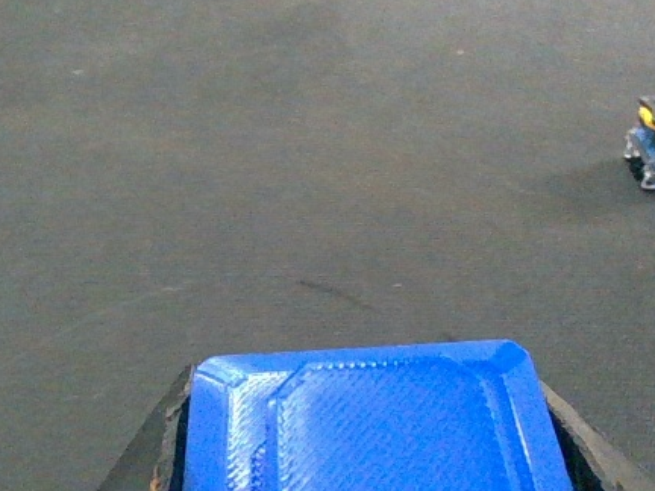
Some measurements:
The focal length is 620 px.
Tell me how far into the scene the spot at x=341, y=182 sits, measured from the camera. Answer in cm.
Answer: 35.2 centimetres
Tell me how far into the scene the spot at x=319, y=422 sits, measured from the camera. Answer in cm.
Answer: 7.2 centimetres
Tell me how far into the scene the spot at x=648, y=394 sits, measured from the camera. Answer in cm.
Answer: 24.6 centimetres
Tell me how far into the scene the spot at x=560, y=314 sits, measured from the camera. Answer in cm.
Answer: 27.7 centimetres
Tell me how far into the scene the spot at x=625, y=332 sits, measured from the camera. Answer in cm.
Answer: 26.8 centimetres
